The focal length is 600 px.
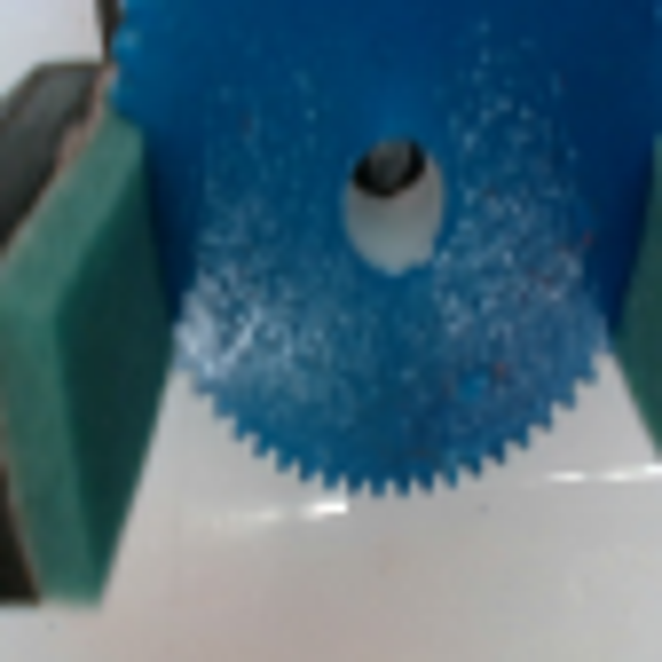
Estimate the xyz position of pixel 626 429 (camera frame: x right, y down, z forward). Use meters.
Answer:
(0.153, 0.051, 0.291)

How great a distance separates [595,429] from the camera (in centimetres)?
29.0

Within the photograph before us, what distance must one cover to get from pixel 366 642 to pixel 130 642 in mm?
137

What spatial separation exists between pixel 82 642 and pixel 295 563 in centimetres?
14.1

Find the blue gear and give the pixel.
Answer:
[382, 279]

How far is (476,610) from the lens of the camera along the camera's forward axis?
30.8 cm

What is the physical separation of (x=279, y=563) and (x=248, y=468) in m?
0.06

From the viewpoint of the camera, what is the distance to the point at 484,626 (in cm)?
31.0

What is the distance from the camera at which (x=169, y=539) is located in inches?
11.86

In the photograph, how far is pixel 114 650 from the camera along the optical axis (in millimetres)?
314

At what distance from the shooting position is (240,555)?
0.30 meters

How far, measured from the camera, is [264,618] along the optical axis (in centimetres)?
31.1

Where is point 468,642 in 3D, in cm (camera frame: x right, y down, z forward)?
(7.6, 17.6, 31.2)

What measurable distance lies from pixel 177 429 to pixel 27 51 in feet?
0.67

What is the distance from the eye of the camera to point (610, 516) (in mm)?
301
